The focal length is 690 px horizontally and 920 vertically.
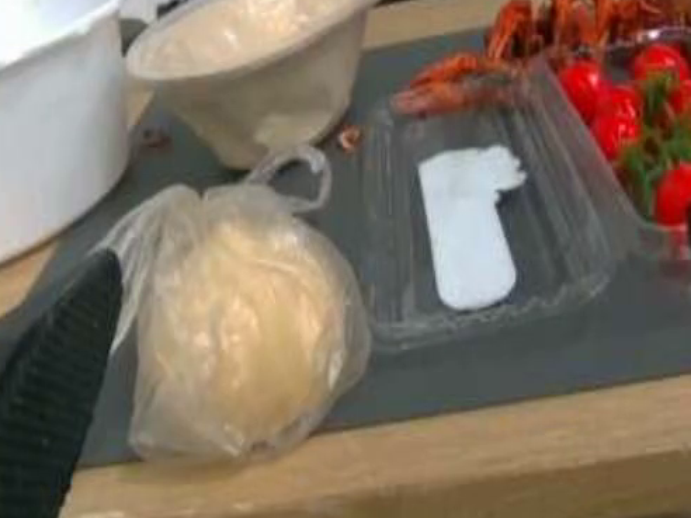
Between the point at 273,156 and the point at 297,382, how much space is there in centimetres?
18.1

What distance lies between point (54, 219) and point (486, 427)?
0.274 metres

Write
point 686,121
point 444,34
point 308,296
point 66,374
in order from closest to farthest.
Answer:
point 66,374 < point 308,296 < point 686,121 < point 444,34

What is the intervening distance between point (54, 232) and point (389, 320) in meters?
0.223

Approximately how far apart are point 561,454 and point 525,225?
10.7cm

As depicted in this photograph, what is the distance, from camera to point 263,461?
24.8 cm

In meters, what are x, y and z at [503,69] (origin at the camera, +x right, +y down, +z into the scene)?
(0.099, -0.089, 0.422)

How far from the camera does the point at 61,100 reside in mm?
373

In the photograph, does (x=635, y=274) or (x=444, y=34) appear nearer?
(x=635, y=274)

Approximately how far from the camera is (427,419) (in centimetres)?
24.9

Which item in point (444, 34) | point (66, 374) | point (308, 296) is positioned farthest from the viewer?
point (444, 34)

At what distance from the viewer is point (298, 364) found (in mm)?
244

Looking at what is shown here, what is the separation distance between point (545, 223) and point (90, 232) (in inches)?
10.13

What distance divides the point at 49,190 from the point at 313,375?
220mm

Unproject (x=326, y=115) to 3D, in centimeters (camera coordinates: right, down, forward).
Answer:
(-1.2, -6.8, 43.0)

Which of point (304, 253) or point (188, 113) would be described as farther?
point (188, 113)

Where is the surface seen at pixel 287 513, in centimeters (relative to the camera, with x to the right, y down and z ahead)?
(-2.0, 6.4, 23.4)

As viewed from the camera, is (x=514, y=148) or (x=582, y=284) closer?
(x=582, y=284)

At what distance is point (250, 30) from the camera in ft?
1.615

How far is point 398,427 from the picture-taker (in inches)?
9.84

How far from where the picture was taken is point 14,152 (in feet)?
1.197

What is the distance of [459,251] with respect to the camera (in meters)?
0.312

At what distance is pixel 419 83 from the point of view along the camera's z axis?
451mm
